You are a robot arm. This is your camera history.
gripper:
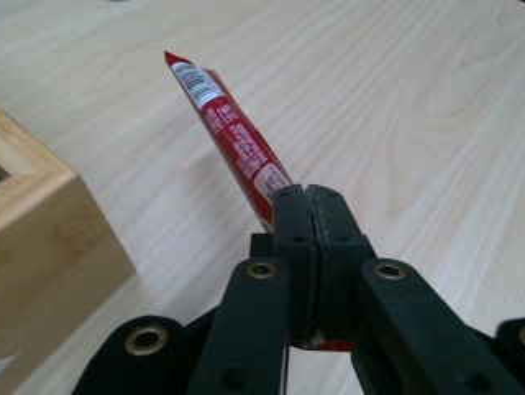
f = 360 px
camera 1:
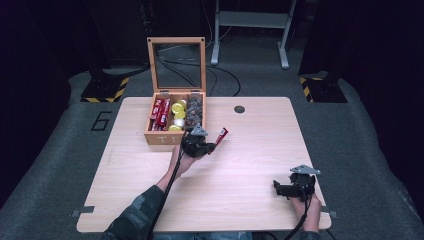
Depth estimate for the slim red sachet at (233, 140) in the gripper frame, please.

Looks like 148 mm.

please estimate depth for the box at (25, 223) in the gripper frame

It's about 97 mm away.

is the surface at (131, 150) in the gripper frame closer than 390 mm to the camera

yes

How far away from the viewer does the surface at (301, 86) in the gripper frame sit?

Maybe 243 mm.

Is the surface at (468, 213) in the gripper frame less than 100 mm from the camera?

no

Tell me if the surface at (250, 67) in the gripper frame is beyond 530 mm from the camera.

no

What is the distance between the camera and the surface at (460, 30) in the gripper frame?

Somewhere near 299 mm.

